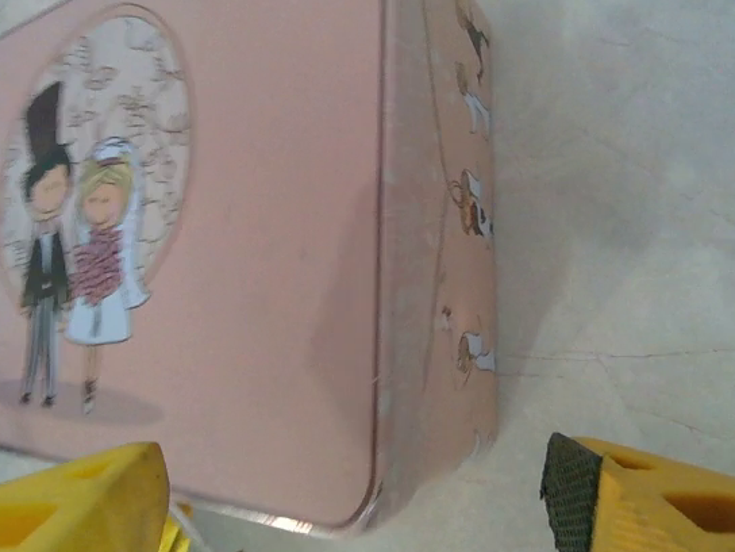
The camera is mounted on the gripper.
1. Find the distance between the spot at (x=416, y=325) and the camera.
5.0 inches.
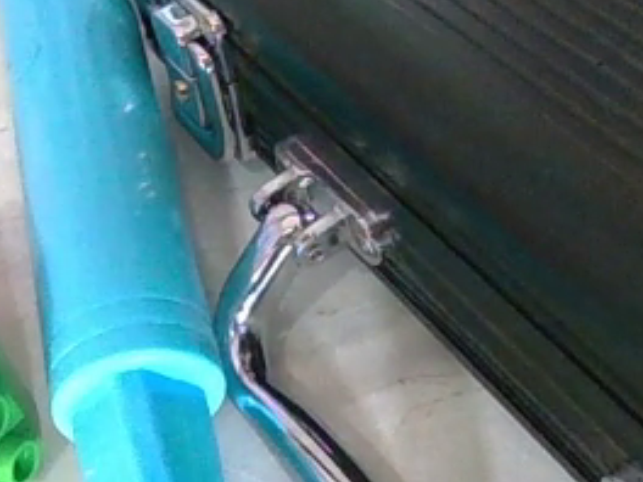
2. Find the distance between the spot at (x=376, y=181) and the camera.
6.7 inches.
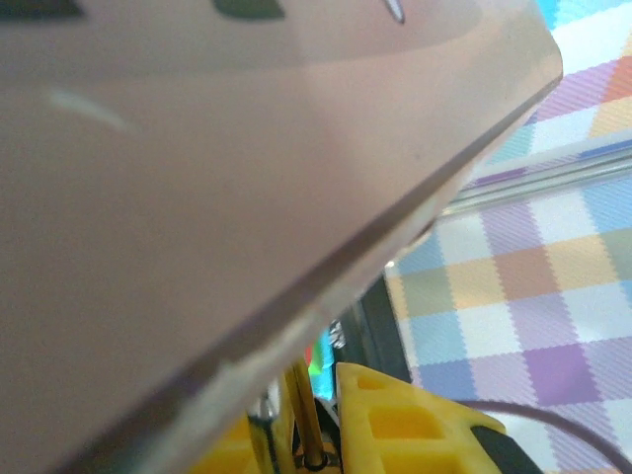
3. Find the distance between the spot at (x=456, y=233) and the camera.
30.5 inches.
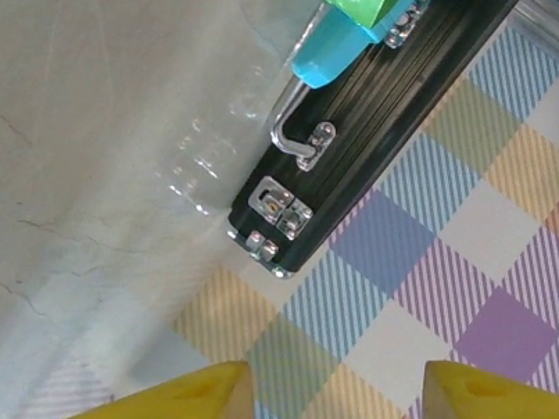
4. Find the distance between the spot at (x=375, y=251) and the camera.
24.2 inches.
